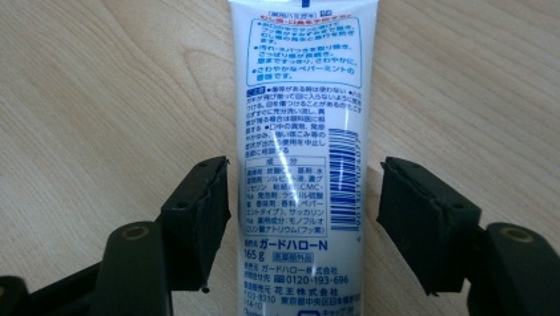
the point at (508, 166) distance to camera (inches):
4.5
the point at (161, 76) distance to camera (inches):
5.0
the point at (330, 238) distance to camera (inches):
3.3
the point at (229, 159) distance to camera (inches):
4.8
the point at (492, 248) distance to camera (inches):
2.4
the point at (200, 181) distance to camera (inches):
3.1
